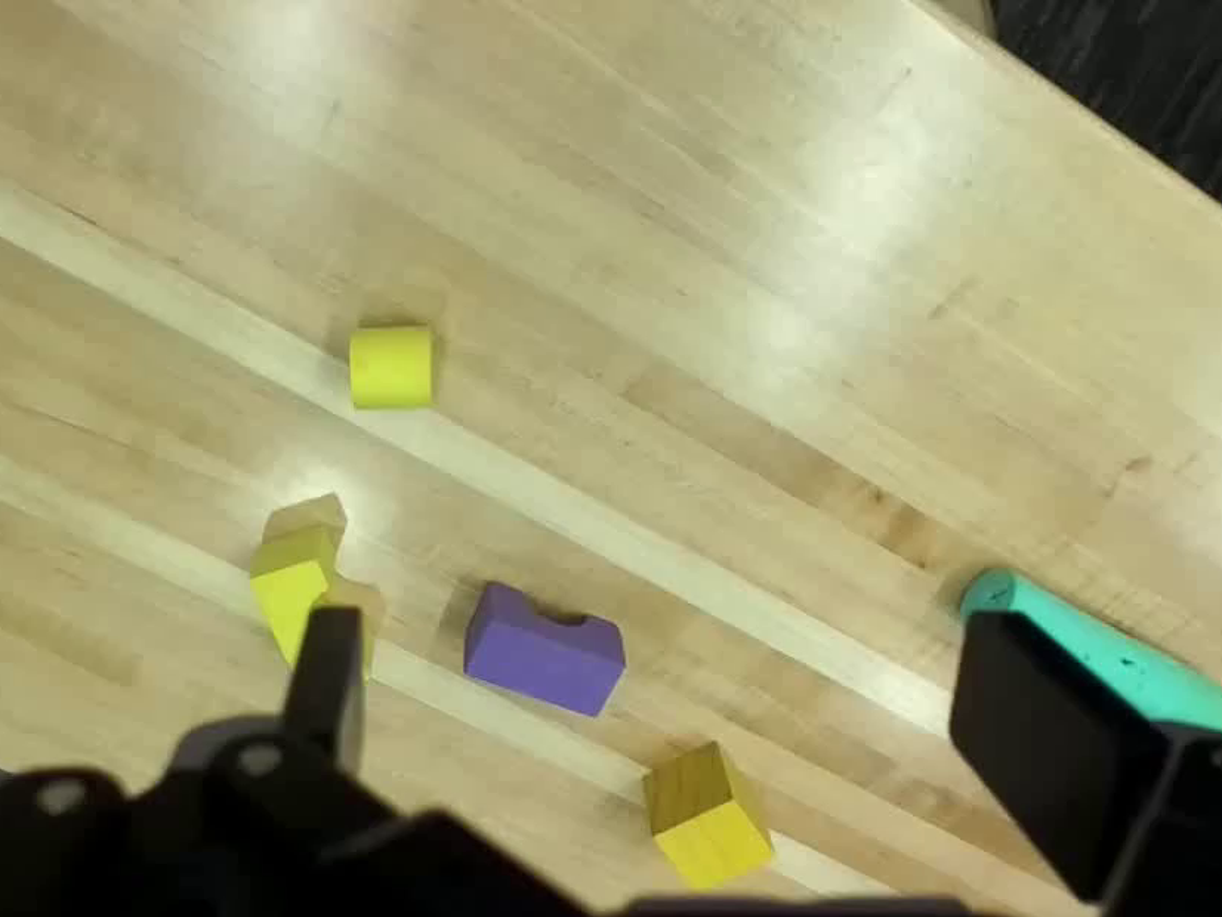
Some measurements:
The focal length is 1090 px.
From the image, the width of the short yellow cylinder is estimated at 37 mm.
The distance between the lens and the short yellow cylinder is 480 mm.
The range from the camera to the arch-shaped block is 549 mm.
